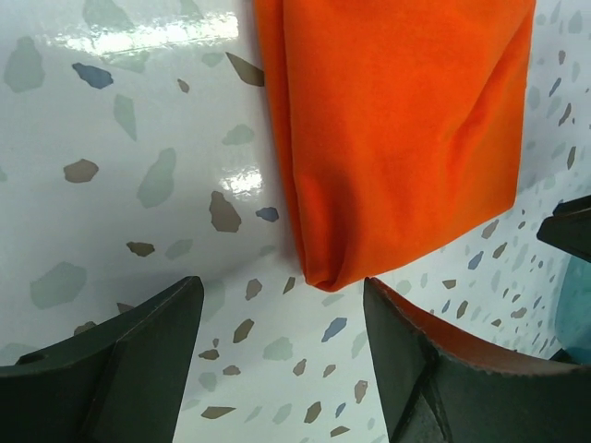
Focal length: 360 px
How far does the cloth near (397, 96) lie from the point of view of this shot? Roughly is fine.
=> Depth: 15 centimetres.
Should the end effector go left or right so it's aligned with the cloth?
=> The cloth? right.
